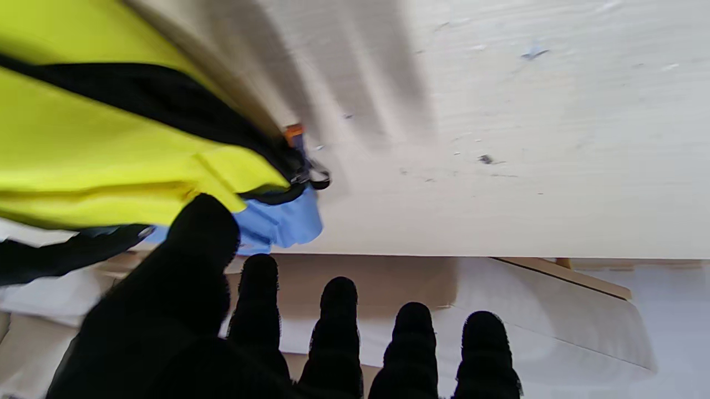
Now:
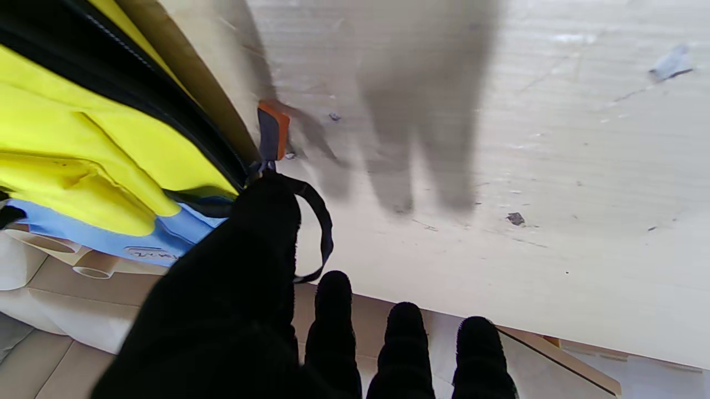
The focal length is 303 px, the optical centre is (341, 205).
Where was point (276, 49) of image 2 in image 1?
[304, 82]
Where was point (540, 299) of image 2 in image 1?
[533, 223]
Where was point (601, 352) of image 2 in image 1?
[610, 266]
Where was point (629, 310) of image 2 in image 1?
[603, 216]
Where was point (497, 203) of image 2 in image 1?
[469, 150]
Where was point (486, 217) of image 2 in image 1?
[465, 163]
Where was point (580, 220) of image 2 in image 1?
[529, 151]
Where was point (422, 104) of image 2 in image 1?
[400, 97]
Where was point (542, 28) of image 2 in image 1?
[455, 46]
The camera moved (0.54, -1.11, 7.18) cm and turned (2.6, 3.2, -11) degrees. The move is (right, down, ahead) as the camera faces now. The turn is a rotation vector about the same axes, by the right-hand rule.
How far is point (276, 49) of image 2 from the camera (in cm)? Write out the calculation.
Match in image 1: (304, 82)
Lens distortion: small
Corrected for the turn = (304, 82) rotated by (-2.6, -3.2, 11) degrees = (310, 91)
Parallax in y = 91 - 49 = 42 px
Pixels from centre = 91 - 205 = -114 px
Depth = (focal length * move down - pixels from centre * move ahead) / parallax = (303 * (-1.11) - (-114) * 7.18) / 42 = (-336.33 - (-818.52)) / 42 = 482.19 / 42 = 11.5 cm
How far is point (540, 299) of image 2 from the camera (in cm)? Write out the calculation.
Match in image 1: (533, 223)
Lens distortion: small
Corrected for the turn = (533, 223) rotated by (-2.6, -3.2, 11) degrees = (503, 270)
Parallax in x = 503 - 540 = -37 px
Pixels from centre = 503 - 341 = 162 px
Depth = (focal length * move right - pixels from centre * move ahead) / parallax = (303 * 0.54 - 162 * 7.18) / (-37) = (163.62 - 1163.16) / (-37) = -999.54 / (-37) = 27.0 cm
